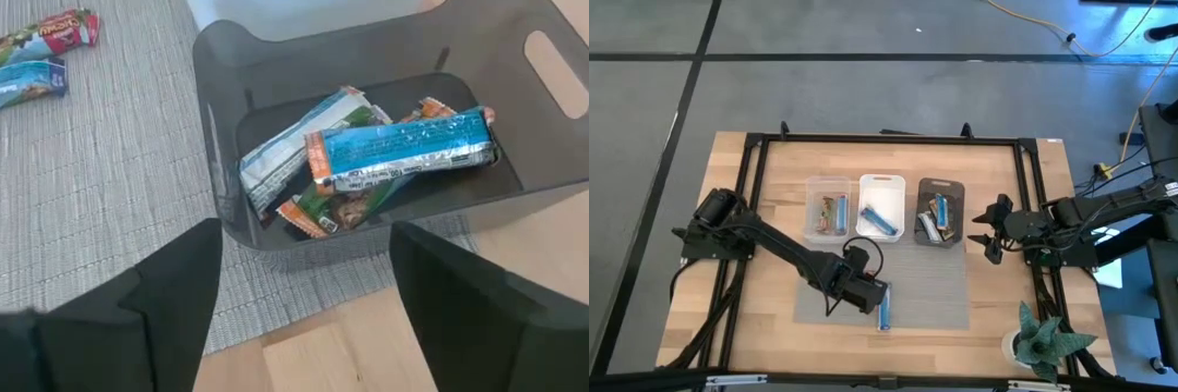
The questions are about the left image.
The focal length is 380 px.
Which way should you move, and how far in each direction, so you point directly at the dark bin at 555,123 (inches)?
Answer:
right 6, then up 0
